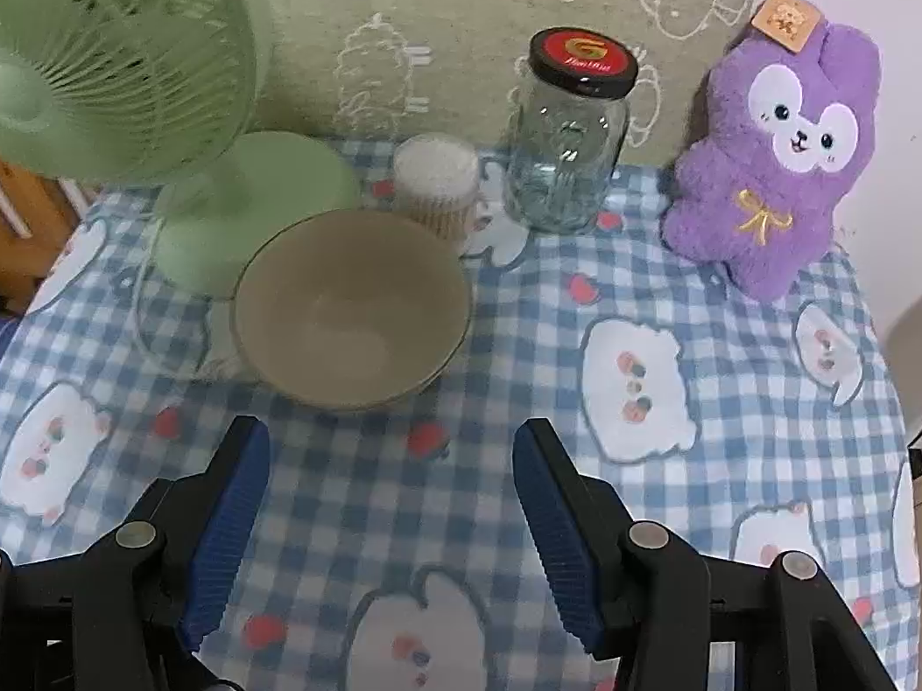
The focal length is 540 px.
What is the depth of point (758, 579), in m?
0.064
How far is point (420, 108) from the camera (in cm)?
43.9
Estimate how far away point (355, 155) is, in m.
0.457
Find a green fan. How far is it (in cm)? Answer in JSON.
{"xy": [85, 3], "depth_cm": 15.5}
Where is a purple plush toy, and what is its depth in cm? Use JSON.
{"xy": [790, 141], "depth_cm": 28.1}
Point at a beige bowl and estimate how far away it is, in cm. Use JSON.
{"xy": [352, 306], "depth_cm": 32.7}
